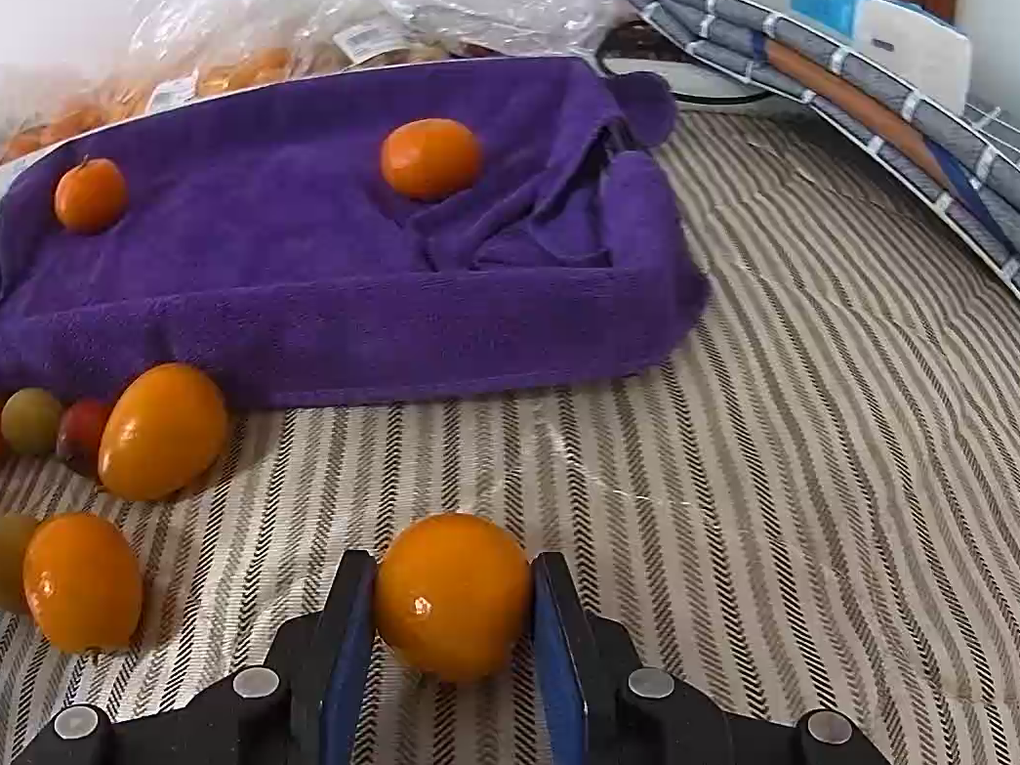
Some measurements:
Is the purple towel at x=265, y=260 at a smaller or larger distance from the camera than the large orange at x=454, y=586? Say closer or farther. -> Farther.
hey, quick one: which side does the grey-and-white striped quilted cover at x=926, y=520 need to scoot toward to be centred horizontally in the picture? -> Left.
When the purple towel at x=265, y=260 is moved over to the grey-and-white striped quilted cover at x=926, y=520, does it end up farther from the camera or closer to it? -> Closer.
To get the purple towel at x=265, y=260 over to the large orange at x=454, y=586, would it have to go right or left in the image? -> Right.
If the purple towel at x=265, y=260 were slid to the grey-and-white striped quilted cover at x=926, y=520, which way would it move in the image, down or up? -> Down.
